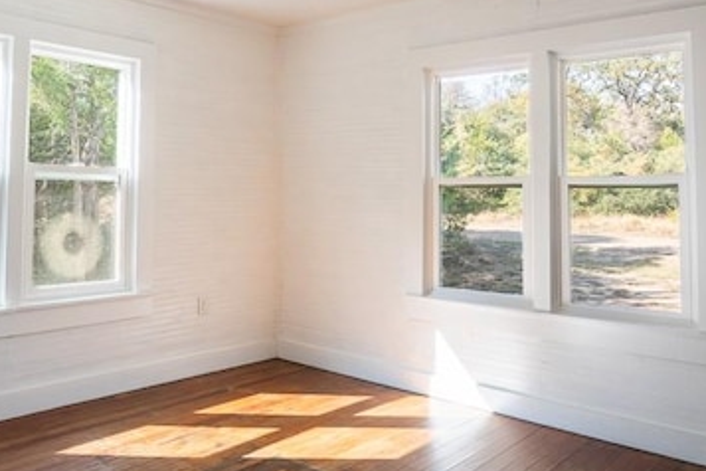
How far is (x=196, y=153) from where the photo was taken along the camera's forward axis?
4.76m

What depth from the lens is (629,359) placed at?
3780 mm

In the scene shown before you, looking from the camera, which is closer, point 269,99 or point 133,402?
point 133,402

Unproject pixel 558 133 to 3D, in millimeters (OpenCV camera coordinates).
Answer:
(1279, -648, 4067)

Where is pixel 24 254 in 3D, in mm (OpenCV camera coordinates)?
(-2021, 114, 3830)

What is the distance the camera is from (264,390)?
4.53m

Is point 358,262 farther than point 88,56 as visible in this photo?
Yes

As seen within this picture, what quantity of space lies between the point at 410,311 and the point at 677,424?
1691 mm

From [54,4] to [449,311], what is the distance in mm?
3276

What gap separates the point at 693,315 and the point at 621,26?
5.40ft

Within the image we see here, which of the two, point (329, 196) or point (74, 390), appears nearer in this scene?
point (74, 390)

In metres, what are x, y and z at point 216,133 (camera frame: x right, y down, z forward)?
(-1.07, -0.80, 4.89)

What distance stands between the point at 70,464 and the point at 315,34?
351 centimetres

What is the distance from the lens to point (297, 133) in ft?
17.2

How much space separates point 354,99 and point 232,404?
93.2 inches

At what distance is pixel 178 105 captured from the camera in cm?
461

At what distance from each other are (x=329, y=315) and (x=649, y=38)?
116 inches

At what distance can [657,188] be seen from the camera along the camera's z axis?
377cm

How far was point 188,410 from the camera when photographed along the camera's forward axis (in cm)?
406

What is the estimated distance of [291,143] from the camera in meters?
5.30

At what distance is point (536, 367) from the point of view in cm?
411
